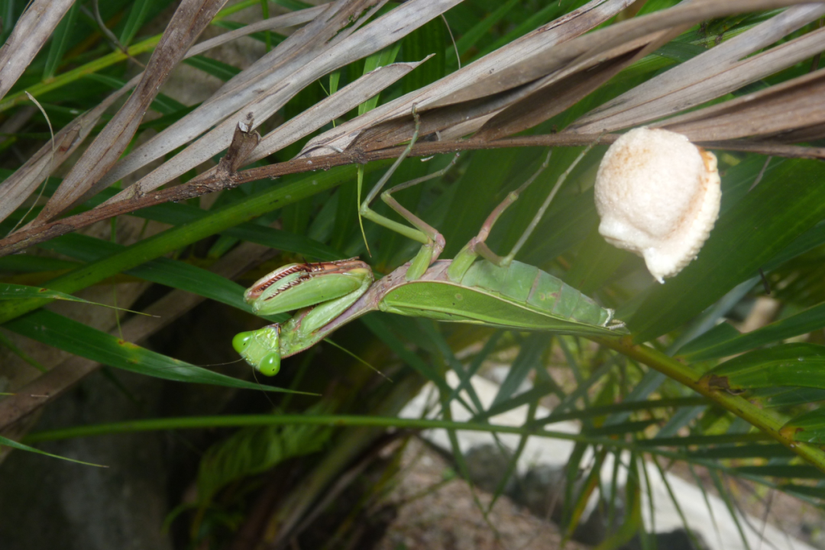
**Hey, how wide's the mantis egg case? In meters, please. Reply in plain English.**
Something like 0.022 m.

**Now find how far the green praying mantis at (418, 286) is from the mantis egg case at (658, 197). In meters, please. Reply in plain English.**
About 0.058 m.

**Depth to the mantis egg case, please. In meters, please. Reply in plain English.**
It's roughly 0.100 m from the lens.

